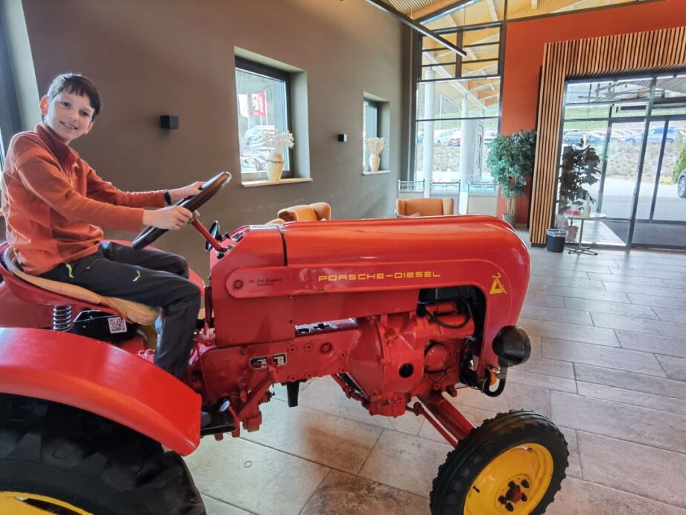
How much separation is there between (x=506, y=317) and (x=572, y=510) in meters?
0.78

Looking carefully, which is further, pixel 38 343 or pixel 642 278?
pixel 642 278

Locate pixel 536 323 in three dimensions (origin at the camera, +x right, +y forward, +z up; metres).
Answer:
(1.58, 3.33, -0.53)

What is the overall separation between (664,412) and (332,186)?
4487 millimetres

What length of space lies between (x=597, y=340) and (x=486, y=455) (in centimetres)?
220

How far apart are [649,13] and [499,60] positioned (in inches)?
89.2

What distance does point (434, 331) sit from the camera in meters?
1.47

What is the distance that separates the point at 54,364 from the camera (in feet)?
3.02

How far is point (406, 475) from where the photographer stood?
1.72 m

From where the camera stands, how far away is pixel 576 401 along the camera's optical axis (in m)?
2.25

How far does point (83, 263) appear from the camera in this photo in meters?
1.38

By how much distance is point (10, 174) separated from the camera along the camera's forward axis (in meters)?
1.32

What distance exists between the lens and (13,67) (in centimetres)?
225

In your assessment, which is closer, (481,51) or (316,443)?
(316,443)

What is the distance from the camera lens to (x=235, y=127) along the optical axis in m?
3.77

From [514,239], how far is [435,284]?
0.35 metres

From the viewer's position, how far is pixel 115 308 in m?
1.33

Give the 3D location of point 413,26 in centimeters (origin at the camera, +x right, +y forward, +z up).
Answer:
(97, 567, 321)

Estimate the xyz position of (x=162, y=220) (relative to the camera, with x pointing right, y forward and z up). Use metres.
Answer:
(-0.52, 1.17, 0.11)

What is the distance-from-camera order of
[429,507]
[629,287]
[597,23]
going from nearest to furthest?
1. [429,507]
2. [629,287]
3. [597,23]

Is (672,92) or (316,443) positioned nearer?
(316,443)

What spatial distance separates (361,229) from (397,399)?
0.64 metres

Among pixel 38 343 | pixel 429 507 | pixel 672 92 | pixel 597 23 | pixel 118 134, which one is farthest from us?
pixel 597 23
